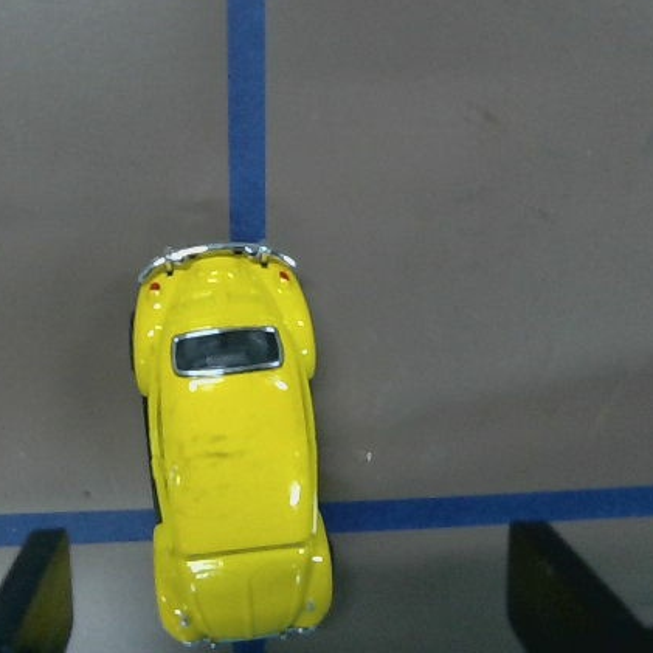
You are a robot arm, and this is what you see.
how far till the fingertips are even with the car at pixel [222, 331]
Give it in millimeters.
16
Sighting down the gripper, is the car within 20 mm of that line? (Y/N)
N
